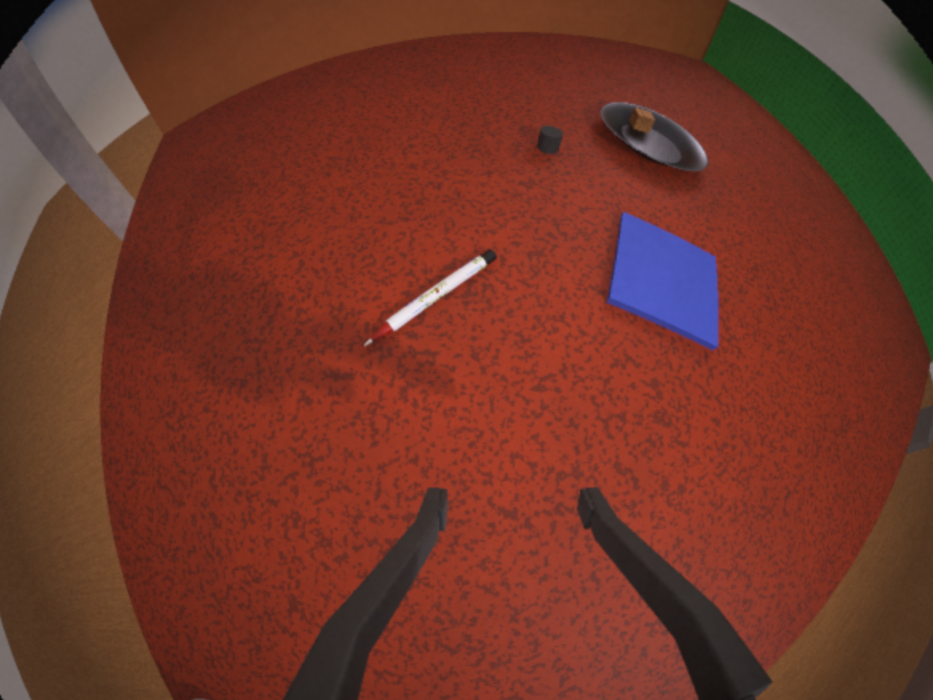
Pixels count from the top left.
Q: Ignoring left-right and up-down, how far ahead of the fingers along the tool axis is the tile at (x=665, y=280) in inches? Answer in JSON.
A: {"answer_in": 6.3}
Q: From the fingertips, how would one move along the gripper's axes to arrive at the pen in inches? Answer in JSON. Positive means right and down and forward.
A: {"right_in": -1.9, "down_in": -3.1, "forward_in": 5.2}
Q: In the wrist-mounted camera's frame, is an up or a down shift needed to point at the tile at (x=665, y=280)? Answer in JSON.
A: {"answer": "up"}
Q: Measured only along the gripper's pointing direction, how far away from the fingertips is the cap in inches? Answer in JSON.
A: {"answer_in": 9.6}
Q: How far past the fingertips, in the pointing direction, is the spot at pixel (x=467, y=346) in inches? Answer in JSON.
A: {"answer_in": 4.7}
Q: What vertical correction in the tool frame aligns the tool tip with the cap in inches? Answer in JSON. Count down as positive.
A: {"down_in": -9.8}
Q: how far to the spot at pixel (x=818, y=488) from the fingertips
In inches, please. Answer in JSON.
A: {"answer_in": 13.7}
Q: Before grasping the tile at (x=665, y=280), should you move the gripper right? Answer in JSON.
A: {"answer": true}
